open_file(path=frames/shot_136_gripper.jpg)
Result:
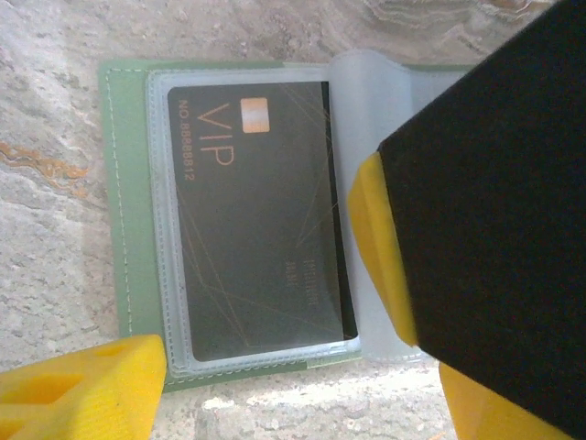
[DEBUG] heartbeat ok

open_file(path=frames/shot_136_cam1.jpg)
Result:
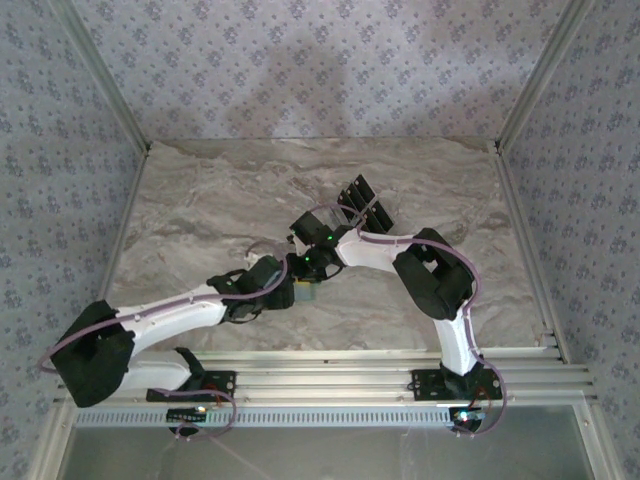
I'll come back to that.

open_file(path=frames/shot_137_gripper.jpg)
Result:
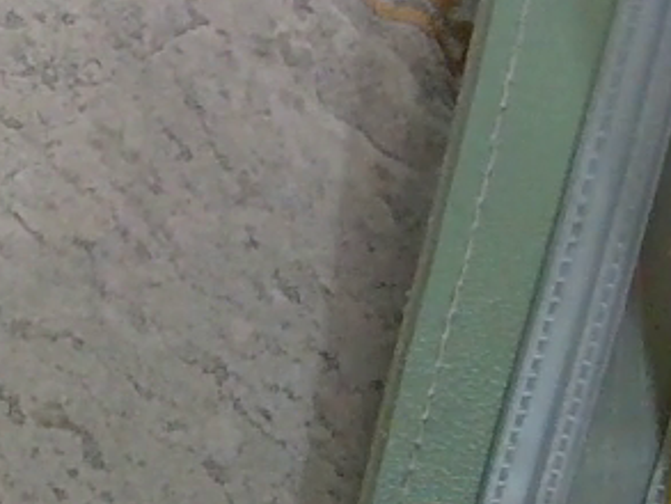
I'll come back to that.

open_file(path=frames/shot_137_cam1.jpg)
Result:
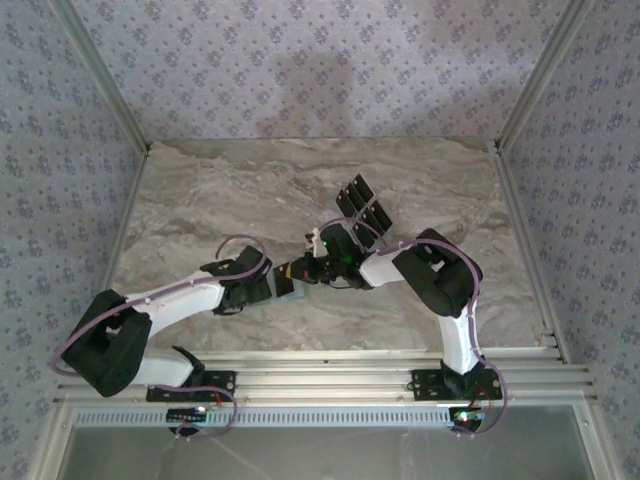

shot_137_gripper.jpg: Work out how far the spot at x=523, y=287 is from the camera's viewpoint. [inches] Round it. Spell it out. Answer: Four inches
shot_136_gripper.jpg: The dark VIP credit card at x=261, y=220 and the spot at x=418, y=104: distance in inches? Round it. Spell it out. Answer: Three inches
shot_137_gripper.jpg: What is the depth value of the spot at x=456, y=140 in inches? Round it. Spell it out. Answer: Four inches
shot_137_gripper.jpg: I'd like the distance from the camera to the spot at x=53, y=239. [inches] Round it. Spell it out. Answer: Four inches
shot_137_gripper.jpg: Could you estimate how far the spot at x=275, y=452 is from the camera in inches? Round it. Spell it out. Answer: Four inches
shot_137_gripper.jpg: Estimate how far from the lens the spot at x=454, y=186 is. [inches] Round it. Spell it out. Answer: Four inches
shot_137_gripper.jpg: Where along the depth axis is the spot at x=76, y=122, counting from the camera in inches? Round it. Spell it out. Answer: Four inches
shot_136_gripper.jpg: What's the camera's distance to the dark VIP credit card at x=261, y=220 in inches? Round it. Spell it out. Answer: Five inches
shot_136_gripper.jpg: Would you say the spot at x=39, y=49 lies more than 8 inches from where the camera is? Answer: No
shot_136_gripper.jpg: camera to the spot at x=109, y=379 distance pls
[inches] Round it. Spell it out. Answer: Three inches
